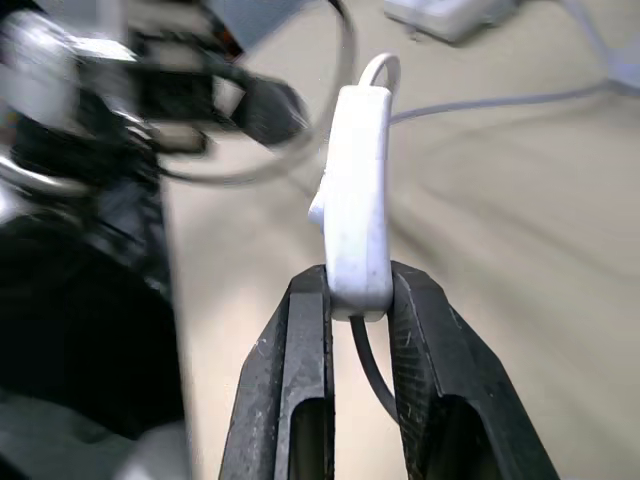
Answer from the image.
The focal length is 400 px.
**Question:** Which sits in front relative to the camera, the switch at [358, 199] or the point at [229, 241]? Answer in a sentence.
**Answer:** The switch at [358, 199] is closer to the camera.

